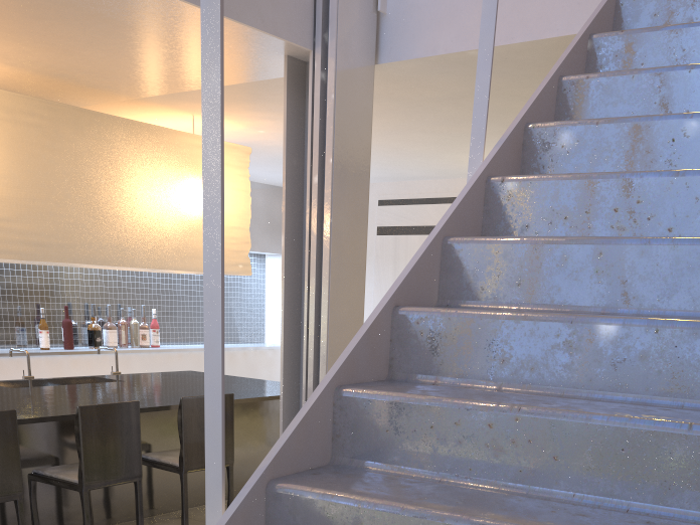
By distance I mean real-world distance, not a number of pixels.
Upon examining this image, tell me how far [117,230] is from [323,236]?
85cm

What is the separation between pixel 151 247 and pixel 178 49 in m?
0.74

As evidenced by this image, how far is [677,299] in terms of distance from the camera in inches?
39.2

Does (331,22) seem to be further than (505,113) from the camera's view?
No

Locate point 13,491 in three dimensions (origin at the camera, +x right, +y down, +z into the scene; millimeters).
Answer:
(-792, 506, 1897)

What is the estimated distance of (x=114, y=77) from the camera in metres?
2.61

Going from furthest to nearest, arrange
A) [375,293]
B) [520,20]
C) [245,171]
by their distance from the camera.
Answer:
1. [375,293]
2. [245,171]
3. [520,20]

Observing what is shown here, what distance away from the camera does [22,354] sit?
3.48 metres

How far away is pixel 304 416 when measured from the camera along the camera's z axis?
886mm

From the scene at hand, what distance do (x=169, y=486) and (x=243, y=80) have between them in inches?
46.1

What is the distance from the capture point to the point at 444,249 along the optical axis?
115 centimetres

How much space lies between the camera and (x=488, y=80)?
132cm

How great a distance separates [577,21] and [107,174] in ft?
4.62

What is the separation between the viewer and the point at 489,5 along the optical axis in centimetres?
132

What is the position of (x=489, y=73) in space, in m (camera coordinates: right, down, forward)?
(0.19, -0.24, 1.32)

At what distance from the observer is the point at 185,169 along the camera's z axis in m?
2.98

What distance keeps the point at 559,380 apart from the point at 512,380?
2.2 inches

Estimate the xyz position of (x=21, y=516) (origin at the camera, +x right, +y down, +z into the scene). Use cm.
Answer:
(-79, 57, 191)

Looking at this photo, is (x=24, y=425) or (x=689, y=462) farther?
(x=24, y=425)

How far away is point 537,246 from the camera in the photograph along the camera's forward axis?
1.09 m

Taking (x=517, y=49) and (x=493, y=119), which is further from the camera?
(x=493, y=119)

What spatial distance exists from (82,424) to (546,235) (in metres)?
1.29

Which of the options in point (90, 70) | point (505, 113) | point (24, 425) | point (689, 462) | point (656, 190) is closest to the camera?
point (689, 462)
